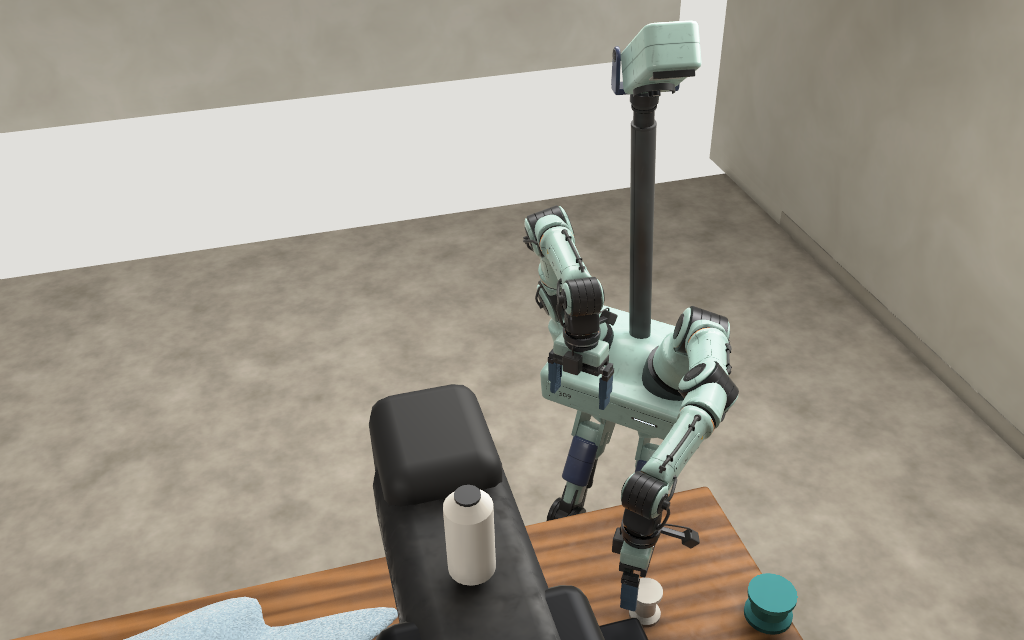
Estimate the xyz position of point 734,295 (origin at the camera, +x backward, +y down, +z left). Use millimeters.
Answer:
(-4068, -107, -969)

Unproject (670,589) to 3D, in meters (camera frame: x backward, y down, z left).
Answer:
(-1.828, 0.527, -0.310)

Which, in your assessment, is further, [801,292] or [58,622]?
[801,292]

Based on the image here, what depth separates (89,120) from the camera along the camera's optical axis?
5751 millimetres

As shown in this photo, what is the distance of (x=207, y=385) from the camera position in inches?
142.61

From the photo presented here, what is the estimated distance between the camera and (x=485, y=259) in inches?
171.34

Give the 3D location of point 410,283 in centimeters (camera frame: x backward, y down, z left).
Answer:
(-419.4, -16.4, 45.6)

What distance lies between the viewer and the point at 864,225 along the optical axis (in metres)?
3.886

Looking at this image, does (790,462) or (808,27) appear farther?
(808,27)

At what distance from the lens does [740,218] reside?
4627 millimetres

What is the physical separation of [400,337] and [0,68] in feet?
11.033

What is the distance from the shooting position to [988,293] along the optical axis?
324.6cm

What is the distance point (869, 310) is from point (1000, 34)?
1292 millimetres

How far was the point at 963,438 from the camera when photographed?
3.300 metres

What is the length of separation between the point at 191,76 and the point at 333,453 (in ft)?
11.285

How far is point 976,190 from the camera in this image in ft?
10.559

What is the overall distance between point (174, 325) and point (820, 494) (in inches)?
104.68

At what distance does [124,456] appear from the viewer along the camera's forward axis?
130.02 inches

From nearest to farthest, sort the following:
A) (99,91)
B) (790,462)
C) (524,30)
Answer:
(790,462)
(99,91)
(524,30)

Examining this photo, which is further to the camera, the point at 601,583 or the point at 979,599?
the point at 979,599

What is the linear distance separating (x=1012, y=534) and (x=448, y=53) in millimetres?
4468

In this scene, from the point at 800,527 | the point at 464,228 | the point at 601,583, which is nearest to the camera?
the point at 601,583

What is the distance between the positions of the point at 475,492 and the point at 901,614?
7.030 ft
